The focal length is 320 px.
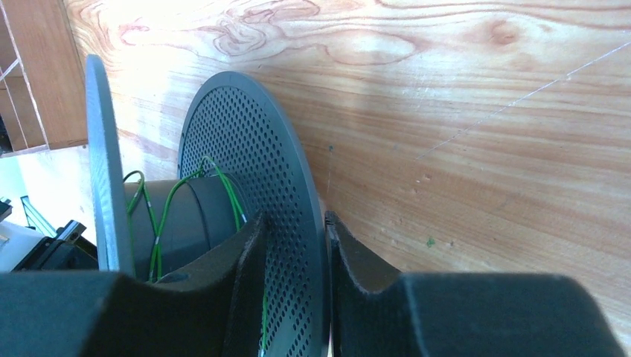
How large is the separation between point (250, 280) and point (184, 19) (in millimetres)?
195

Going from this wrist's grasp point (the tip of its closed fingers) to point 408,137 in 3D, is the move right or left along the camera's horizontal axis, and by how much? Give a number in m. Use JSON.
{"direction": "right", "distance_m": 0.048}

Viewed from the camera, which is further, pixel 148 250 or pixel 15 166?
pixel 15 166

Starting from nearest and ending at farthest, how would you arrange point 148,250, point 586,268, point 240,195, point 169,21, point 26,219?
point 586,268, point 148,250, point 240,195, point 169,21, point 26,219

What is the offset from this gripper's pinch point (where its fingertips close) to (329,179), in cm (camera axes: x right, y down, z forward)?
(1.5, -1.8, 2.5)

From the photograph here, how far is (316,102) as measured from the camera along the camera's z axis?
16.6 centimetres

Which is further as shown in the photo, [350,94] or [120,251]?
[350,94]

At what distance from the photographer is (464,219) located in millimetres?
135

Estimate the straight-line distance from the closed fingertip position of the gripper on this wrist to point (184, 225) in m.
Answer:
0.059

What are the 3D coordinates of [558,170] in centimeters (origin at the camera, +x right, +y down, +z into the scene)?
(8.6, -0.2, 11.1)

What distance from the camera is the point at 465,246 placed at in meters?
0.138

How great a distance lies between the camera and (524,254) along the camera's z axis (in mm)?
125

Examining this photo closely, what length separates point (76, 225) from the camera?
0.246 m

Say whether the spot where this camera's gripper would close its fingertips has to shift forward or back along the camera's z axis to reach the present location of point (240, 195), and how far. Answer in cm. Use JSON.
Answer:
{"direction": "forward", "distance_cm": 2.3}

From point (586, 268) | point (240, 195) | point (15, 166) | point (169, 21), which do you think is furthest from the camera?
point (15, 166)

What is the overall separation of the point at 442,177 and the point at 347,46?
0.240 ft

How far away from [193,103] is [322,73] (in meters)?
0.098

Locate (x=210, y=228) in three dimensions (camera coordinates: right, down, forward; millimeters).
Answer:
(-53, 27, 166)

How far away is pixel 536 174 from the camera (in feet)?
0.379

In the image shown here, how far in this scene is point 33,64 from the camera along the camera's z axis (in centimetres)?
30.7

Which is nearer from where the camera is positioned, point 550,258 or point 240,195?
point 550,258

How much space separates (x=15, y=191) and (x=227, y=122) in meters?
0.835

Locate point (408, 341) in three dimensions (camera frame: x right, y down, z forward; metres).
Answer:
(0.010, 0.017, 0.033)

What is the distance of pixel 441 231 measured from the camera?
5.64 inches

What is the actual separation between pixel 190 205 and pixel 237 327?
0.343 feet

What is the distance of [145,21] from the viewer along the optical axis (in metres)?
0.243

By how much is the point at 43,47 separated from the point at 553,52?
41.2 cm
